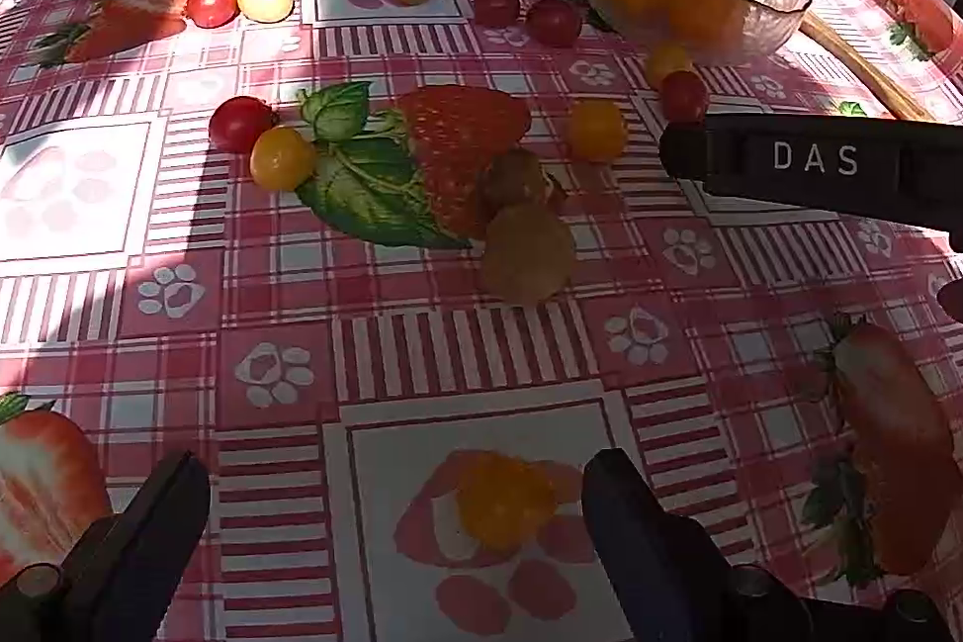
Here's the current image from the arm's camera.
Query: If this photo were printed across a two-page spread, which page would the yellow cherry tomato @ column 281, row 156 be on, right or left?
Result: Left.
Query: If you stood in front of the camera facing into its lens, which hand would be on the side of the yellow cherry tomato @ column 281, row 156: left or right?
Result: Right.
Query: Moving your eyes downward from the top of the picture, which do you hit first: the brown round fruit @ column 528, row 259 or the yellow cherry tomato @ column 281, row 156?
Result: The yellow cherry tomato.
